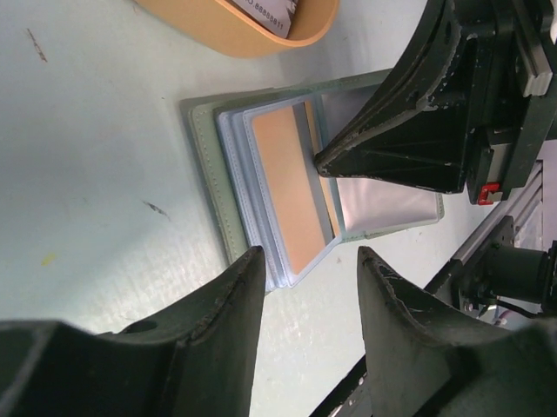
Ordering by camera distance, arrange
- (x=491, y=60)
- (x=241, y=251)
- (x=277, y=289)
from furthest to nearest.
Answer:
1. (x=277, y=289)
2. (x=241, y=251)
3. (x=491, y=60)

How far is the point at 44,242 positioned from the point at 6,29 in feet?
0.237

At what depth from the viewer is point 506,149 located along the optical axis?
14.6cm

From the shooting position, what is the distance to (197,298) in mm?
95

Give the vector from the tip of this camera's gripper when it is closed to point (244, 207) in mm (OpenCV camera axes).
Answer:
(-30, -19, 41)

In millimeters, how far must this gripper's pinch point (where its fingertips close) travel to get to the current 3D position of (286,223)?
53

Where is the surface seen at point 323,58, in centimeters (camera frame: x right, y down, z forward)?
(2.8, -9.4, 23.2)

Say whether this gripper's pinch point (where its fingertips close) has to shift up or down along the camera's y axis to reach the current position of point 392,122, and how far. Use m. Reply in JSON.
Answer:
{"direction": "up", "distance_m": 0.057}

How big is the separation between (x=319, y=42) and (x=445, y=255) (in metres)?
0.259

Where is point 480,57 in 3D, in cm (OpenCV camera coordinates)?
(6.9, -5.2, 12.1)

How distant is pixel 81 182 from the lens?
14.8 cm

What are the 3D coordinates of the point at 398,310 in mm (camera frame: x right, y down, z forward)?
(27, 23, 81)

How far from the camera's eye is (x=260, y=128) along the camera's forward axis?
0.607ft

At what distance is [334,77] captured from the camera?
0.240 metres

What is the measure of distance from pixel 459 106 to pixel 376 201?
0.092 meters

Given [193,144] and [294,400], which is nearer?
[193,144]

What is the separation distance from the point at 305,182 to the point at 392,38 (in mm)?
155

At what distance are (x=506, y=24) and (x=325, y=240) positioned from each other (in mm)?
145

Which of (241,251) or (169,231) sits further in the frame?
(241,251)

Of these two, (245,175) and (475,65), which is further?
(245,175)

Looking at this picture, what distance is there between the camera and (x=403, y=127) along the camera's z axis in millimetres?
176

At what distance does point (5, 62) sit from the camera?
5.17 inches

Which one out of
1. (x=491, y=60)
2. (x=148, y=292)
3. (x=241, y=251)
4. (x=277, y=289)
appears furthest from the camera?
(x=277, y=289)

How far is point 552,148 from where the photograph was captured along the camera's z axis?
0.612 m

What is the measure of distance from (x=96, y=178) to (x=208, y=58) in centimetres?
7.6

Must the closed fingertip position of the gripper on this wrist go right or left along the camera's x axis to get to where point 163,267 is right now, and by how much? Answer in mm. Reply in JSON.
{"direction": "left", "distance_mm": 64}

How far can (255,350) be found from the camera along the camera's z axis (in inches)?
4.64
